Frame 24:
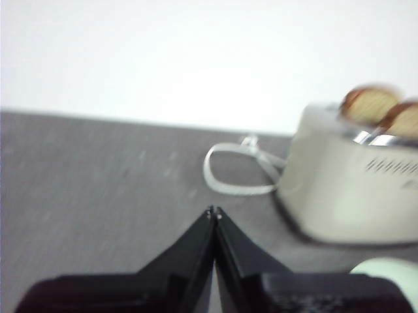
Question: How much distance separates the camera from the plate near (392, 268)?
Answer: 0.403 m

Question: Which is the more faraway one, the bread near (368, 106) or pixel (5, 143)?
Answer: pixel (5, 143)

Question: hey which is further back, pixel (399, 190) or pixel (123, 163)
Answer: pixel (123, 163)

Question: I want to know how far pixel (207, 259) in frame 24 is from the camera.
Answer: 0.103 m

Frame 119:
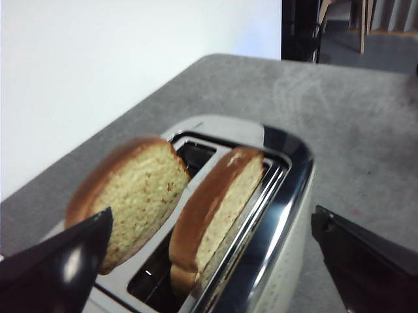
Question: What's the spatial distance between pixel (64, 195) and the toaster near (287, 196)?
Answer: 0.434 m

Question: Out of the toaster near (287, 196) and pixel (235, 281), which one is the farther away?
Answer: the toaster near (287, 196)

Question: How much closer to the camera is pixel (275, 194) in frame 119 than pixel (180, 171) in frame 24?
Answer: 0.366 m

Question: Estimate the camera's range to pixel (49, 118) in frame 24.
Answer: 0.715 m

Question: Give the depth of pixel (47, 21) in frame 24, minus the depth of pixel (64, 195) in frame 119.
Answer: 0.131 m

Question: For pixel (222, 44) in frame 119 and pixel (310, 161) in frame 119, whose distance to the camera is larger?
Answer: pixel (222, 44) in frame 119

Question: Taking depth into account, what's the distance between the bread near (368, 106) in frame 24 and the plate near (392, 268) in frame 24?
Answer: 0.239 m

